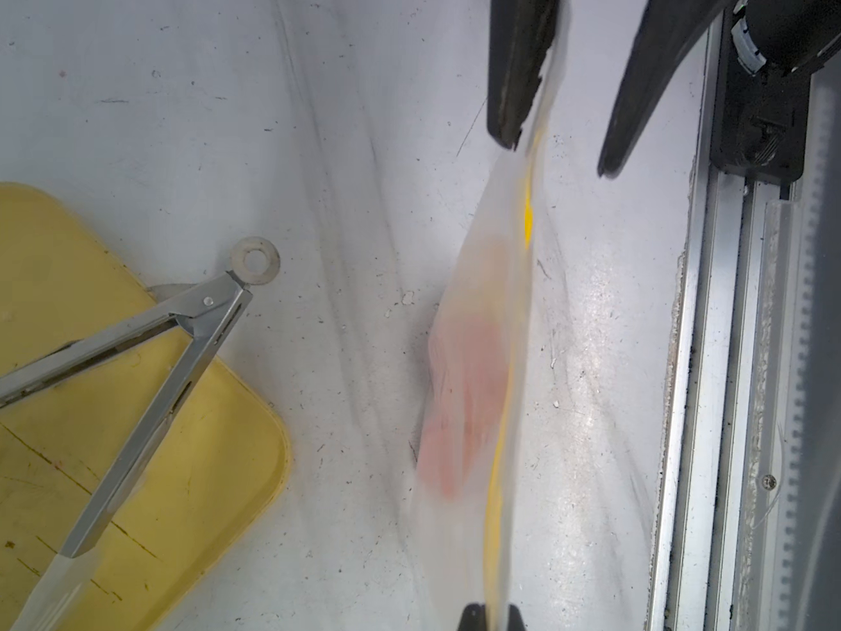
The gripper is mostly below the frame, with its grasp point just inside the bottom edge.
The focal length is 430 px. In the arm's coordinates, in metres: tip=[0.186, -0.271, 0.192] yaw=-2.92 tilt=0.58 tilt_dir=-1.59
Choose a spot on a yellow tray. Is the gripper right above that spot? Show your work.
Yellow tray: pixel (4, 280)
Where the gripper would land: (438, 494)
Gap right in the picture ≈ -0.233 m
Gap up in the picture ≈ 0.113 m
Picture right, in the arm's axes = (cos(yaw), sin(yaw)) = (cos(-2.92), sin(-2.92)) = (-0.976, -0.220)
Picture up, in the arm's axes = (-sin(yaw), cos(yaw)) = (0.220, -0.976)
Move = gap right * picture right + gap up * picture up = -0.233 * (-0.976, -0.220) + 0.113 * (0.220, -0.976) = (0.252, -0.059) m
Goal = tip + move = (0.186, -0.271) + (0.252, -0.059) = (0.438, -0.330) m
Distance to move = sqrt(0.252^2 + (-0.059)^2) = 0.259 m
Lined up (within 0.02 m)? 0.259 >= 0.02, so no
